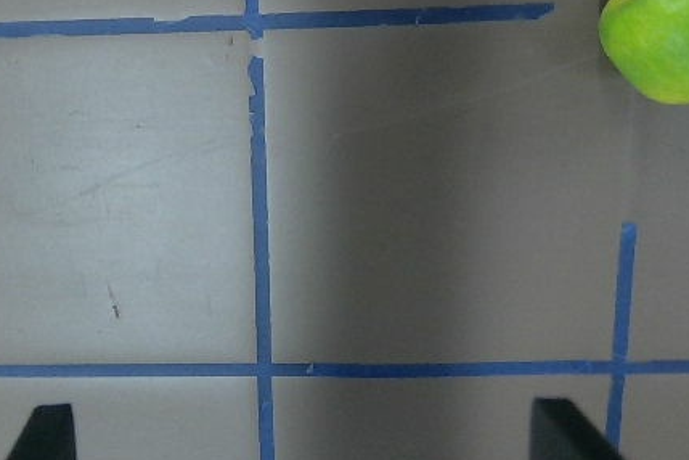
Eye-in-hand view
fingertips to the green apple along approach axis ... 24.2 cm
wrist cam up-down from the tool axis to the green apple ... up 9.9 cm
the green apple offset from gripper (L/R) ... right 21.3 cm
